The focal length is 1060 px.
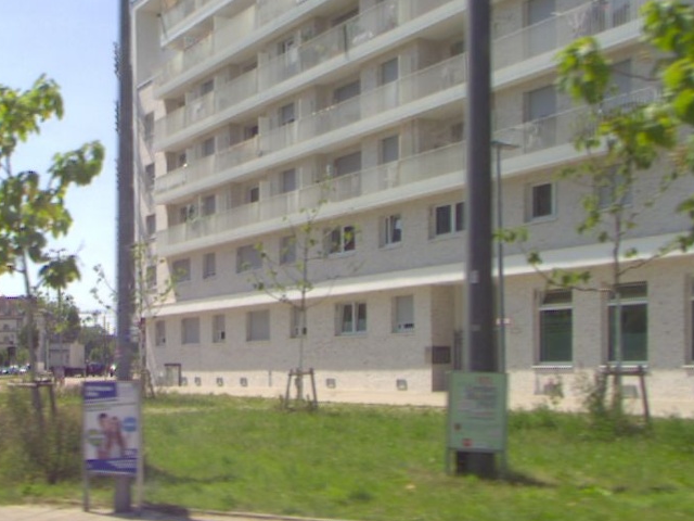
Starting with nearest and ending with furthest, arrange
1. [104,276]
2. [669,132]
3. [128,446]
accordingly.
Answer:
[128,446] → [669,132] → [104,276]

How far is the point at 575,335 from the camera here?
34512 mm

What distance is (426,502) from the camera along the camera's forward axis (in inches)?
424

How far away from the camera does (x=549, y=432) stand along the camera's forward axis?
62.9ft

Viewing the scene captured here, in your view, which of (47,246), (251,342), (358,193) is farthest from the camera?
(251,342)

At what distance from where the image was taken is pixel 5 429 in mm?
12018

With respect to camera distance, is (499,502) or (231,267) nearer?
(499,502)

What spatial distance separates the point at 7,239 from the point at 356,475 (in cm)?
588

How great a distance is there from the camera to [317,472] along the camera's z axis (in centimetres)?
1357

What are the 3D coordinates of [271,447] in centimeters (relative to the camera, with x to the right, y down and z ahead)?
(-115, 278, 1651)

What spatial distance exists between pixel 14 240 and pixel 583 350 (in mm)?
22790

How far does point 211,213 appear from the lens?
53995 millimetres

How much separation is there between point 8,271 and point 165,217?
144ft

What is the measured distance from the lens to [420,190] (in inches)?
1541

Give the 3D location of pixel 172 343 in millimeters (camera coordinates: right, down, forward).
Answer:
(-9508, 4267, 57994)

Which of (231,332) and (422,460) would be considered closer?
(422,460)

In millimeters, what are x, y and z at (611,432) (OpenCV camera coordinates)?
(4058, 2646, 17887)

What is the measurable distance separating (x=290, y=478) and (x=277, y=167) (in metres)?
36.5

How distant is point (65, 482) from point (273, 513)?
284 centimetres

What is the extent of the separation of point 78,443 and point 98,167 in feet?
12.6

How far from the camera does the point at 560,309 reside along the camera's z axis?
35.5m

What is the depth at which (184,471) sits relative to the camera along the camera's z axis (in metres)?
13.7

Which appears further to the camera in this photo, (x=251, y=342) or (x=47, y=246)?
(x=251, y=342)
